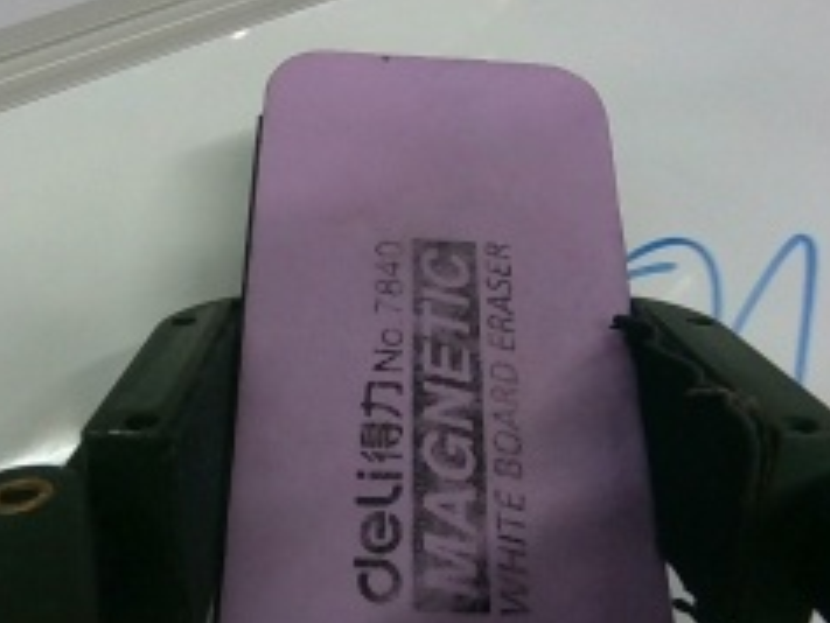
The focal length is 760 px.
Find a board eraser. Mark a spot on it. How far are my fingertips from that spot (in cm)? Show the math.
Where the fingertips would meet: at (429, 376), depth ≈ 11.2 cm
Board eraser: at (446, 610), depth ≈ 7.4 cm
Ahead = object depth - fingertip depth = 7.4 - 11.2 = -3.8 cm
Right of the fingertips ≈ -0.2 cm
Down from the fingertips ≈ 2.1 cm
Total distance = sqrt(ahead^2 + right^2 + down^2) = sqrt((-3.8)^2 + (-0.2)^2 + 2.1^2) = 4.3 cm
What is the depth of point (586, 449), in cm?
8.2
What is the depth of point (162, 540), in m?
0.068
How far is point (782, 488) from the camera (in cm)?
6.7
